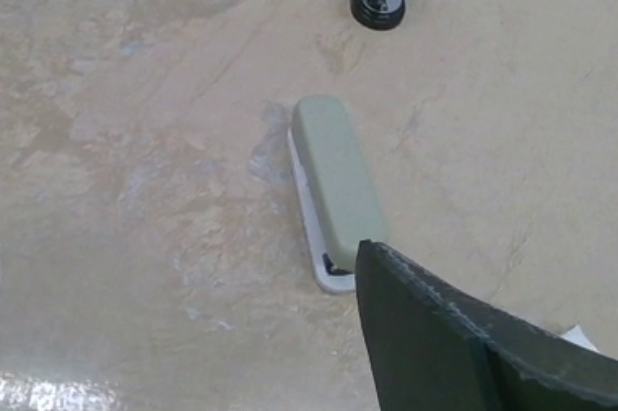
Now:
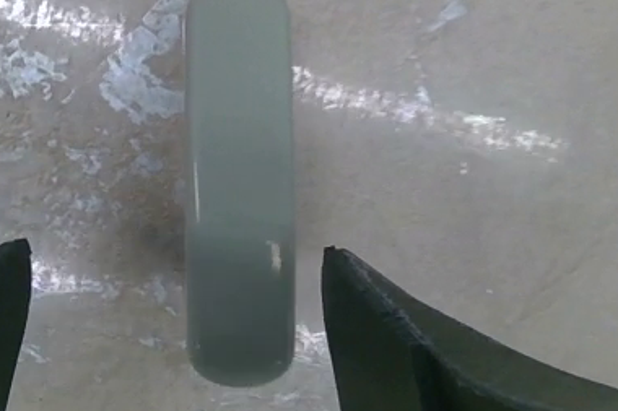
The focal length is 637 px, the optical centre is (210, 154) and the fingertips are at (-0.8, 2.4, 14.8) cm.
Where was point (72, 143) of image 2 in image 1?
[233, 200]
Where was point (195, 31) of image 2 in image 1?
[304, 113]
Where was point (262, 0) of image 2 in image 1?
[330, 101]
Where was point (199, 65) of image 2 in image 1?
[309, 124]
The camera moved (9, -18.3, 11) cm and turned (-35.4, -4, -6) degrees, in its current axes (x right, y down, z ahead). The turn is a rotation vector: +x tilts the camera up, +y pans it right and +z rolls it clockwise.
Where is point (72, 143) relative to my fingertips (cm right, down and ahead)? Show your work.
Match in image 1: (233, 200)
Lens distortion: small
With the camera's turn undone = (233, 200) rotated by (35.4, 4, 6) degrees = (305, -228)
Shift in y = -228 - 143 = -371 px
Pixels from centre = -228 - 154 = -382 px
Depth = (focal length * move down - pixels from centre * move ahead) / shift = (637 * (-18.3) - (-382) * 11) / (-371) = (-11657.1 - (-4202)) / (-371) = -7455.1 / (-371) = 20.1 cm
Right of the camera = (x - centre x) * depth / focal length = (72 - 210) * 20.1 / 637 = -4.4 cm
Down from the camera = (y - centre y) * depth / focal length = (143 - 154) * 20.1 / 637 = -0.3 cm
From the fingertips = (right, down, depth) - fingertips = (-4.4, -0.3, 20.1) - (-0.8, 2.4, 14.8) = (-3.6, -2.7, 5.3) cm
Between the fingers? no
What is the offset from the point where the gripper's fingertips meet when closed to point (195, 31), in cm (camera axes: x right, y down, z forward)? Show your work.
Match in image 1: (304, 113)
Lens distortion: small
With the camera's turn undone = (304, 113) rotated by (35.4, 4, 6) degrees = (415, -349)
Shift in y = -349 - 31 = -380 px
Pixels from centre = -349 - 154 = -503 px
Depth = (focal length * move down - pixels from centre * move ahead) / shift = (637 * (-18.3) - (-503) * 11) / (-380) = (-11657.1 - (-5533)) / (-380) = -6124.1 / (-380) = 16.1 cm
Right of the camera = (x - centre x) * depth / focal length = (195 - 210) * 16.1 / 637 = -0.4 cm
Down from the camera = (y - centre y) * depth / focal length = (31 - 154) * 16.1 / 637 = -3.1 cm
From the fingertips = (right, down, depth) - fingertips = (-0.4, -3.1, 16.1) - (-0.8, 2.4, 14.8) = (0.4, -5.5, 1.3) cm
Between the fingers? no
